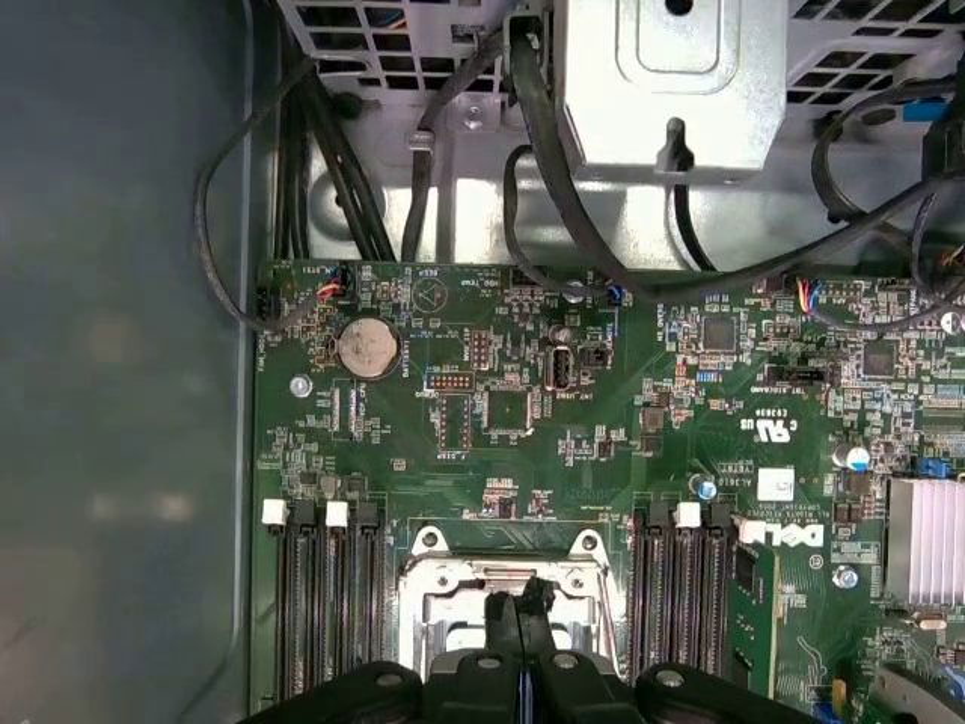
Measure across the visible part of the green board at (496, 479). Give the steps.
True span ≈ 22.7 cm
Endpoints: (254, 465), (885, 502)
Span in pixels = √((885 - 254)² + (502 - 465)²) = 632 px
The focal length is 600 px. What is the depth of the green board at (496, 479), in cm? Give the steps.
Depth = focal length × true span / span in pixels = 600 × 22.7 / 632 = 21.6 cm
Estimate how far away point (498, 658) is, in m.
0.115
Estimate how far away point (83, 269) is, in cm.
12.1
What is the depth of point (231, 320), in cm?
19.6
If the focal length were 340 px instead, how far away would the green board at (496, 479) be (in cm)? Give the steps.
Depth = focal length × true span / span in pixels = 340 × 22.7 / 632 = 12.2 cm
